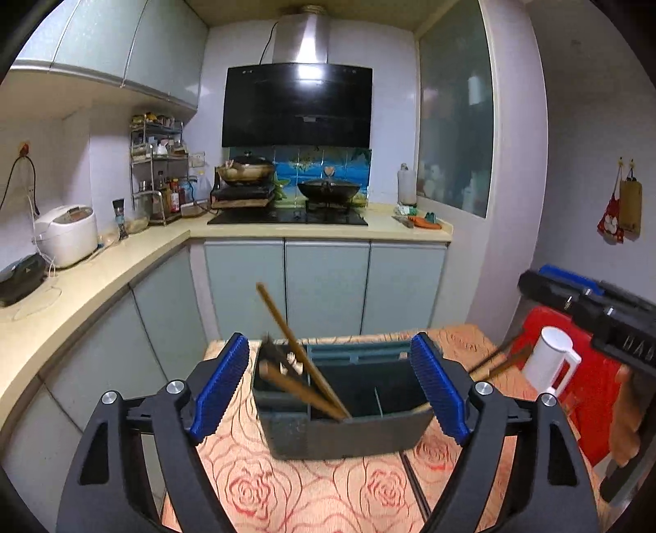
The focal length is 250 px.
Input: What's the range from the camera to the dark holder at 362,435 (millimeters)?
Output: About 251 mm.
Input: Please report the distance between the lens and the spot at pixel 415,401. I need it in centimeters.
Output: About 29.4 cm.
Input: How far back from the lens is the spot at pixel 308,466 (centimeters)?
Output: About 27.0 cm.
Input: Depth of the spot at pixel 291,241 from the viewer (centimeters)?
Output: About 105.2 cm.
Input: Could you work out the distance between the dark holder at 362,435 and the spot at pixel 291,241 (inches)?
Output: About 34.8 in.
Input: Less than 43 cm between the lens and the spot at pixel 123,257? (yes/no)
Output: No.
